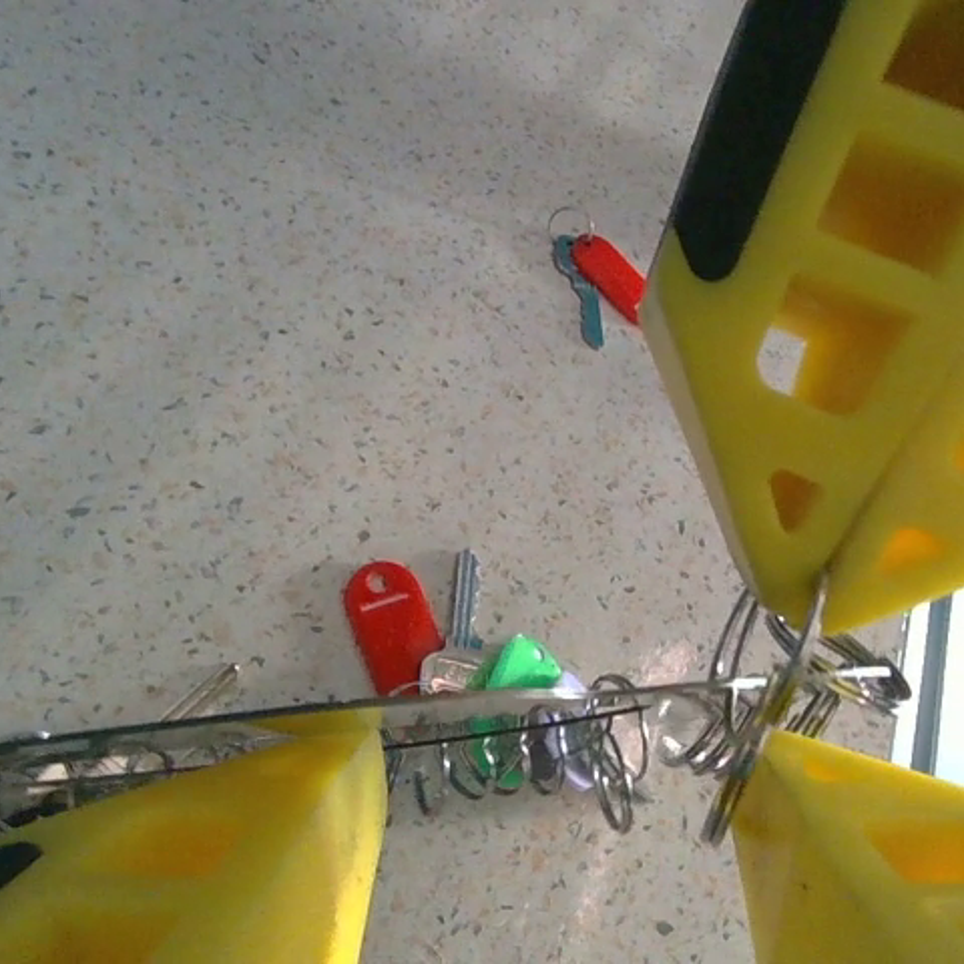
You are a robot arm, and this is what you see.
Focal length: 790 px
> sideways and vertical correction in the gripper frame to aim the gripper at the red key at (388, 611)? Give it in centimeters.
4.8 centimetres left; 6.0 centimetres down
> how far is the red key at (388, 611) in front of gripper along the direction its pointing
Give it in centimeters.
Around 11.1 centimetres
